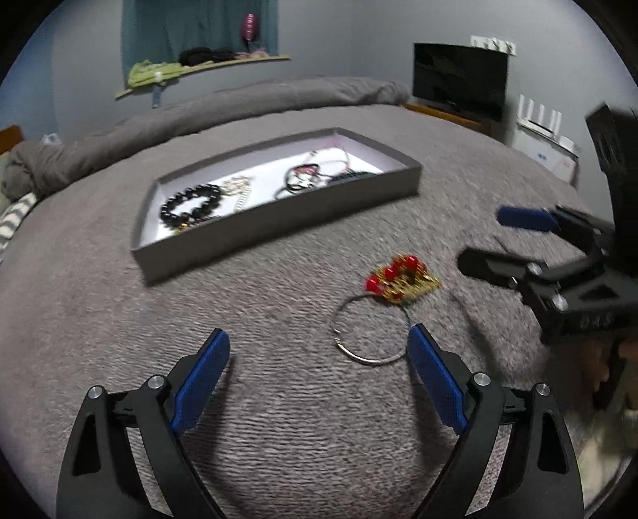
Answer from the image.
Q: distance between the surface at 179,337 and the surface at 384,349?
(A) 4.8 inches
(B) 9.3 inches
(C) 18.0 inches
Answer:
A
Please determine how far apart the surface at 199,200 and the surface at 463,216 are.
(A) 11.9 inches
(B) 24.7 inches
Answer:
A
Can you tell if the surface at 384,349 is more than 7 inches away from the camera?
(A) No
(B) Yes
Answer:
A
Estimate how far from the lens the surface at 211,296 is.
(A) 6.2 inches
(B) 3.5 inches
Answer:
A
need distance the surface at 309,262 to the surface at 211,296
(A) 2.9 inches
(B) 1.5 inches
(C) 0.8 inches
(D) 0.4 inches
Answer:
A
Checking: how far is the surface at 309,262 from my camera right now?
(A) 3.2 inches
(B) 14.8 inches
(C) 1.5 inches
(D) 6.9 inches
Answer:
D
